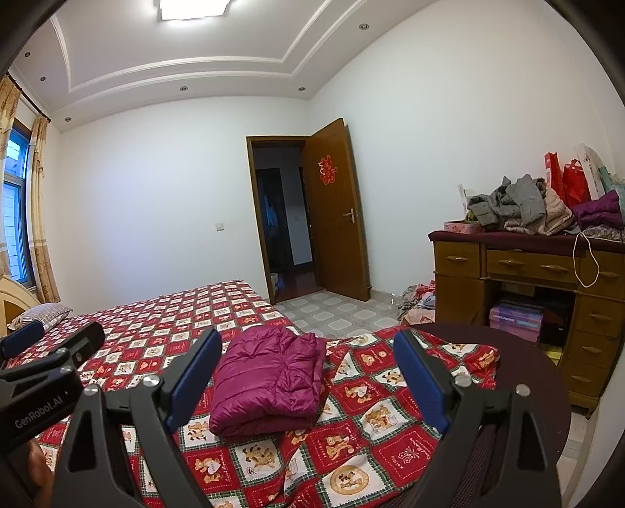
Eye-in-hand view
| further back: the surface at 225,316 or the surface at 363,295 | The surface at 363,295 |
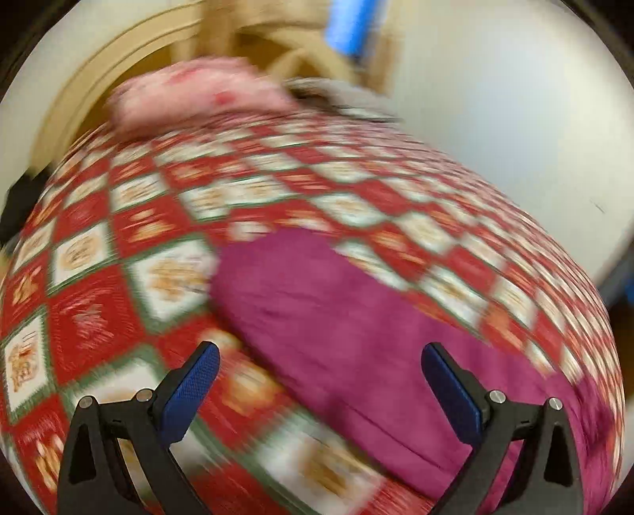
| further back: the surface at 469,202 or the surface at 377,345 | The surface at 469,202 |
